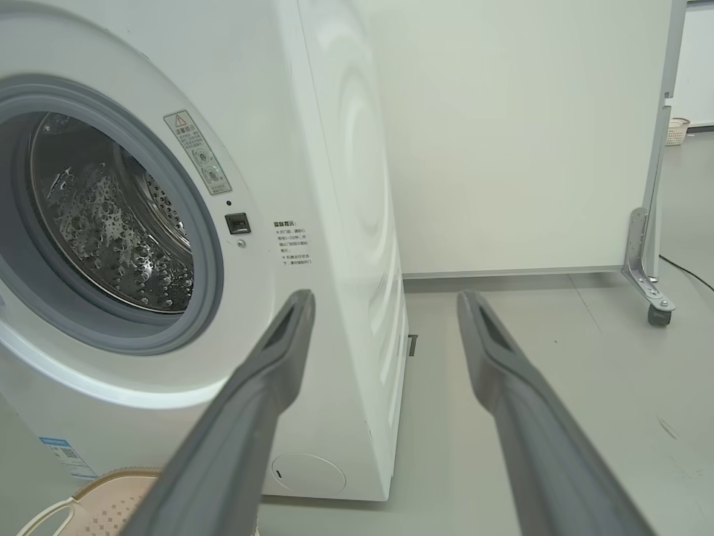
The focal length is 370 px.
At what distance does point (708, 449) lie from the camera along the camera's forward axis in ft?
1.606

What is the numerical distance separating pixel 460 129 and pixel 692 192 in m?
1.297

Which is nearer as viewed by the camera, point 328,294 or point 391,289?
point 328,294

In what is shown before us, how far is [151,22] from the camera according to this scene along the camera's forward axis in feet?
0.972

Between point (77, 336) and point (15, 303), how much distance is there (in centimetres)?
9.4

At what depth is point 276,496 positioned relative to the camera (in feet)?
1.824

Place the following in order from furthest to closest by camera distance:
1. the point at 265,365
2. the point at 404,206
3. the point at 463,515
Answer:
the point at 404,206, the point at 463,515, the point at 265,365

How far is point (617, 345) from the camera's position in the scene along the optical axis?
28.57 inches

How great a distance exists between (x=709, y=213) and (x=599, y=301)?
2.549 ft

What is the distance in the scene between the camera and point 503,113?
778 millimetres

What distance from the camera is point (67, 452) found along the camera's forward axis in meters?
0.586

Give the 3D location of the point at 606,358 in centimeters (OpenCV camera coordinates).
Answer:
(50.6, 18.2, 70.1)

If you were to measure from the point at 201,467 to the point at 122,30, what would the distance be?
0.366 m

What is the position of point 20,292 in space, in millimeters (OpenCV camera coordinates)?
(-428, 31, 463)

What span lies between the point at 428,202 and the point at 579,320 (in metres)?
0.455

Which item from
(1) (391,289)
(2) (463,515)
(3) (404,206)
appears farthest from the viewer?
(3) (404,206)

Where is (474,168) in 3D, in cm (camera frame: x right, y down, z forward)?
(26.7, -22.6, 83.7)

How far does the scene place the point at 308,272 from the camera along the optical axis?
1.166 ft

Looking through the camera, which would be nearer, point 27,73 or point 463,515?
point 27,73

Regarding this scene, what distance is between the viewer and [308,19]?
33.0 centimetres

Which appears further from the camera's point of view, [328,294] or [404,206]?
[404,206]

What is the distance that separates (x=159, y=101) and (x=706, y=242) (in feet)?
4.676

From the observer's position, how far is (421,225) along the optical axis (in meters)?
0.921
